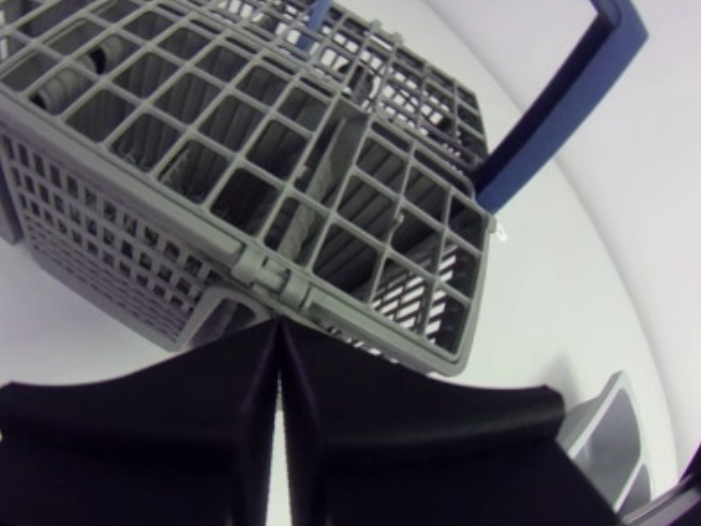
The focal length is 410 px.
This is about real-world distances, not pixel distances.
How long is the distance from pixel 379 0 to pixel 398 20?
0.157 feet

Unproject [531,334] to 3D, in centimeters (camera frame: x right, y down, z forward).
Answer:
(16.0, 6.5, 33.1)

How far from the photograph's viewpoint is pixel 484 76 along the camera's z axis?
0.553 metres

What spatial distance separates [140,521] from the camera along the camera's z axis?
31 mm

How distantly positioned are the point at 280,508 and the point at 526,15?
666 millimetres

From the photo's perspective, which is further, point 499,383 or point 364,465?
point 499,383

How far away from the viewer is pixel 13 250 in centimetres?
15.2

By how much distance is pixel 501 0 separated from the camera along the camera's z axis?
0.522m

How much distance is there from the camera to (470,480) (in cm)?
4.1

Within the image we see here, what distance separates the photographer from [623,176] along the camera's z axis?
1.589 feet

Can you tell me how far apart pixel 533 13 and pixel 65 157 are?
25.47 inches

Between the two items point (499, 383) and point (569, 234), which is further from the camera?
point (569, 234)

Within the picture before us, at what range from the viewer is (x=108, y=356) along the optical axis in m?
0.162

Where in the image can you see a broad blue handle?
(569,112)

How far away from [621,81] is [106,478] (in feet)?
2.075

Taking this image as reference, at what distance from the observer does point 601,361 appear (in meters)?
0.385

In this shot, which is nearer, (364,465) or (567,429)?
(364,465)

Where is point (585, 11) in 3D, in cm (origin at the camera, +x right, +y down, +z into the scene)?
(35.7, -33.8, 43.2)
